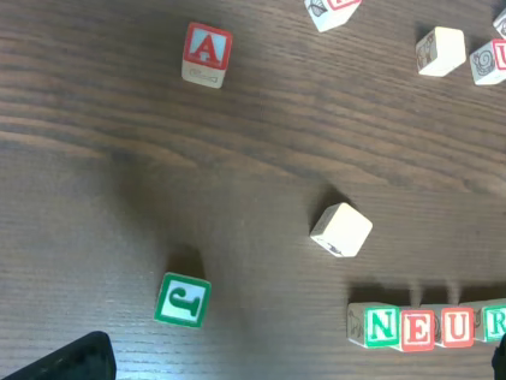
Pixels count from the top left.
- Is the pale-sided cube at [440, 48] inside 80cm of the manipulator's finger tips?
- Yes.
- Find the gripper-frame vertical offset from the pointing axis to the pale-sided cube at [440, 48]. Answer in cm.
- Shift 5.5cm up.
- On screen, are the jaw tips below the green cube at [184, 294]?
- Yes.
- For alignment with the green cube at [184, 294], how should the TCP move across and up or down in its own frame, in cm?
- Go 7.3cm to the left and 8.1cm down.
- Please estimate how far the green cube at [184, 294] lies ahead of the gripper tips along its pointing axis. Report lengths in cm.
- 13.0cm in the pointing direction.
